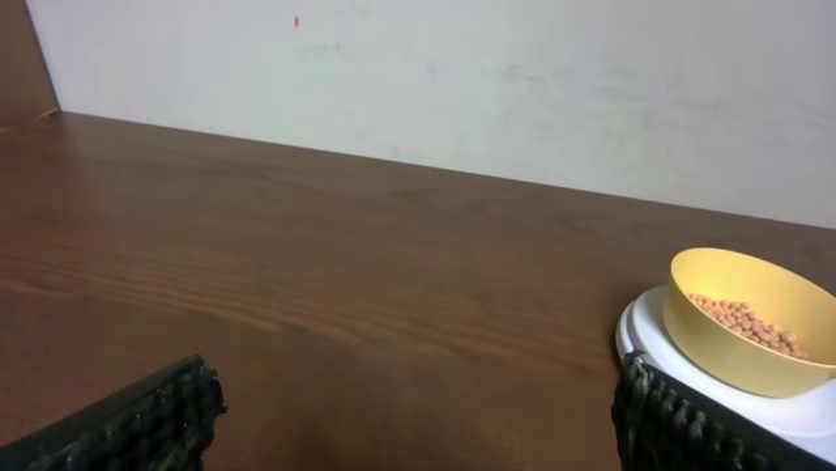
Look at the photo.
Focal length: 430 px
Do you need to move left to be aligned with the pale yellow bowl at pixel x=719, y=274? no
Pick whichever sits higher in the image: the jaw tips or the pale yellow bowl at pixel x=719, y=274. the pale yellow bowl at pixel x=719, y=274
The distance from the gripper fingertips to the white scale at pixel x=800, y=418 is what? 0.298 meters
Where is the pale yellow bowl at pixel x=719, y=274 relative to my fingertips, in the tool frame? right by 0.237 meters, down by 0.102 meters and forward by 0.218 meters
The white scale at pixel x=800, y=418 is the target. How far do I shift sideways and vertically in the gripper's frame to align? right by 0.235 meters and down by 0.144 meters
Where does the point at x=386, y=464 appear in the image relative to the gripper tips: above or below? below
